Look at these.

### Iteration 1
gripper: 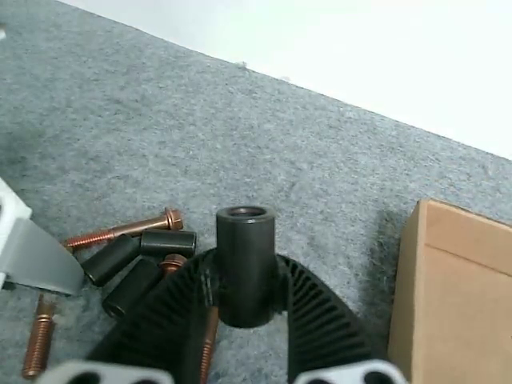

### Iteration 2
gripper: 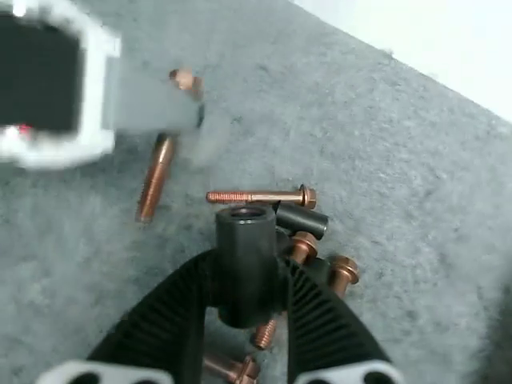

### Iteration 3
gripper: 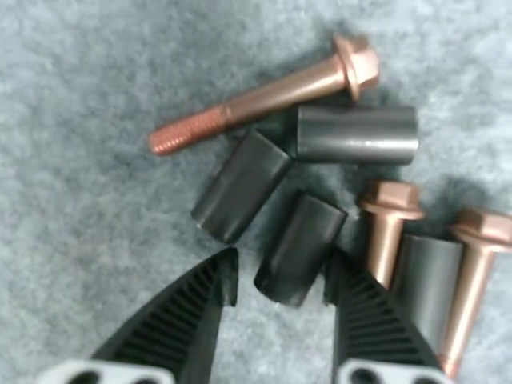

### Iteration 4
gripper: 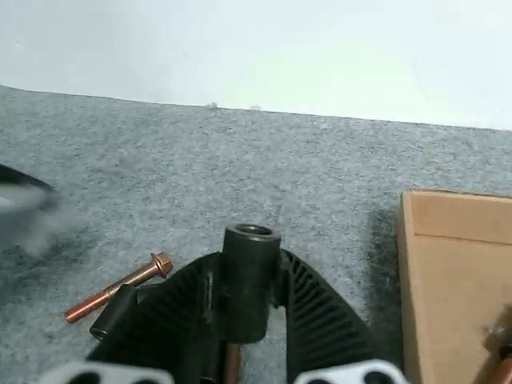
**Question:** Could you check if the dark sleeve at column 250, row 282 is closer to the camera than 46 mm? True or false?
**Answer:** False.

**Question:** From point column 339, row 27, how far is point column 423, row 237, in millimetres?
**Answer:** Roughly 239 mm in a straight line.

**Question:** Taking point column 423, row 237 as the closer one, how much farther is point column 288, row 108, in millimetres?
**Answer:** by 185 mm

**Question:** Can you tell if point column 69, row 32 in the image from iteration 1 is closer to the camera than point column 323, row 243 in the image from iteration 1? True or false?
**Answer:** False.

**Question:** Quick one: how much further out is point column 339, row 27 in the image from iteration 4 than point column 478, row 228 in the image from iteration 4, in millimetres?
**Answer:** Roughly 123 mm farther from the camera.

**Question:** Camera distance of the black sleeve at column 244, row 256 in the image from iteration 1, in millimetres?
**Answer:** Looks like 114 mm.

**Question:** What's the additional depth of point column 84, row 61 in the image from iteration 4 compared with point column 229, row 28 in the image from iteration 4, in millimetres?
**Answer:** Point column 84, row 61 in the image from iteration 4 is 88 mm farther back.

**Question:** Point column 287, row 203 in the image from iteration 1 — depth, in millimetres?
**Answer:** About 291 mm.

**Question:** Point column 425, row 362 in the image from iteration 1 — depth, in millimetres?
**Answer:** It's roughly 209 mm from the lens.

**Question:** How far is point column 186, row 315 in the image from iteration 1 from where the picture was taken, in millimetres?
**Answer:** About 93 mm from the camera.

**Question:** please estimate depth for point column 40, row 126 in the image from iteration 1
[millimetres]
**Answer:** About 313 mm.

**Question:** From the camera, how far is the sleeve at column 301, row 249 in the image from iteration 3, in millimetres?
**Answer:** It's roughly 105 mm from the lens.

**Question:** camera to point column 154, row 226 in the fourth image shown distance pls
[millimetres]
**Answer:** Approximately 300 mm.

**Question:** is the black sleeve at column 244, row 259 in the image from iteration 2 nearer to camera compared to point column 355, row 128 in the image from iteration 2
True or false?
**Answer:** True.

